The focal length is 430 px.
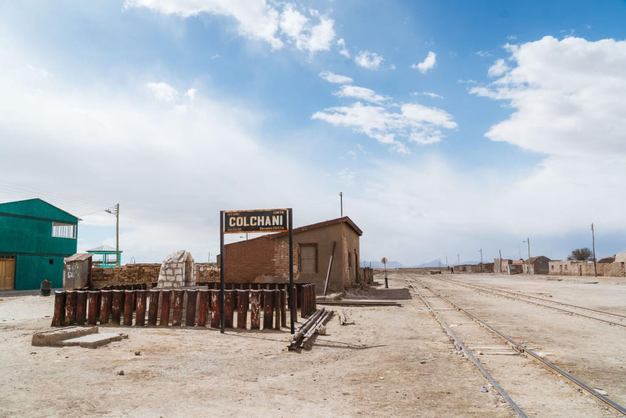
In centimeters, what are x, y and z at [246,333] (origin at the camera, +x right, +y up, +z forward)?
(-156, -289, 998)

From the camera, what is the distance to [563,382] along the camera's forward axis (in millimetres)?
5832

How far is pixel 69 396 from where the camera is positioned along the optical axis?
5.25 metres

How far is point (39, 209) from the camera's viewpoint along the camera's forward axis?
32.8 meters

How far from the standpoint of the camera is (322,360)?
7.43 metres

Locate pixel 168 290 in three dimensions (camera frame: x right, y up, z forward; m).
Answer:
(-3.68, -2.07, 10.93)

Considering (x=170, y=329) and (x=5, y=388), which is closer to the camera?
(x=5, y=388)

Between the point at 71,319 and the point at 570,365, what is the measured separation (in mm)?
11067

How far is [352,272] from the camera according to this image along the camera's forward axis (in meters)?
28.3

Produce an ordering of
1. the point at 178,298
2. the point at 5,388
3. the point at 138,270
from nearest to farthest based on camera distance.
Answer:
the point at 5,388, the point at 178,298, the point at 138,270

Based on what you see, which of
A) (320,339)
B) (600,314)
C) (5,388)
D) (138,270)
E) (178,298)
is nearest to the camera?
(5,388)

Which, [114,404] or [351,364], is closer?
[114,404]

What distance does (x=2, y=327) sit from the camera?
11.0 metres

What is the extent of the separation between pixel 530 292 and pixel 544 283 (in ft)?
60.7

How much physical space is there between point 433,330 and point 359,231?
21945 mm

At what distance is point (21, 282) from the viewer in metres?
30.9

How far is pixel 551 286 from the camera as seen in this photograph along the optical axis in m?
33.8

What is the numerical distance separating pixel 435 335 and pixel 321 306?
7296 millimetres

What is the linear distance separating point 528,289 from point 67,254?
1394 inches

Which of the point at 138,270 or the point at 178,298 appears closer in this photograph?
the point at 178,298

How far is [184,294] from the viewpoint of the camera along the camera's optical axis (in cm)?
1188

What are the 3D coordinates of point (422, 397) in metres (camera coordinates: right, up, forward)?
(1.32, -2.29, 5.21)

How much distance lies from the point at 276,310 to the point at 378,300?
33.4 feet
